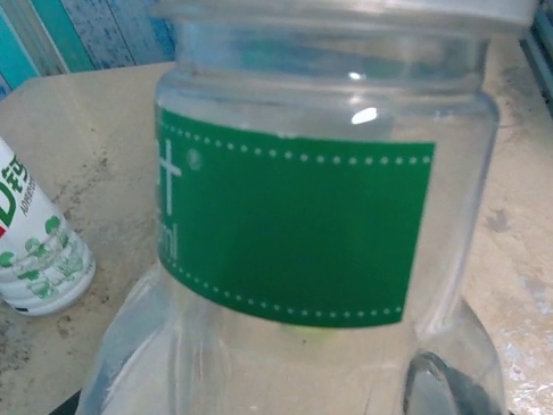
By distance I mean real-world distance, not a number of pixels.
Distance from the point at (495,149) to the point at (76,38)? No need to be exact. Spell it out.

Sixty-seven centimetres

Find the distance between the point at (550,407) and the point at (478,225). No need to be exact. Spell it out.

Thirteen centimetres

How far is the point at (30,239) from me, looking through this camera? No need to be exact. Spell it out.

Twenty-eight centimetres

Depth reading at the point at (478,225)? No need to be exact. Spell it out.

Thirty centimetres

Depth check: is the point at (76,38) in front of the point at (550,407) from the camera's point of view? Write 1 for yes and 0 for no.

0

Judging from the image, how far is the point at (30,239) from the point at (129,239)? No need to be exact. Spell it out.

Nine centimetres

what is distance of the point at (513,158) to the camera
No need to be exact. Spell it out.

Thirty-five centimetres

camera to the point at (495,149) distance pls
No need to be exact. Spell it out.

Thirty-six centimetres

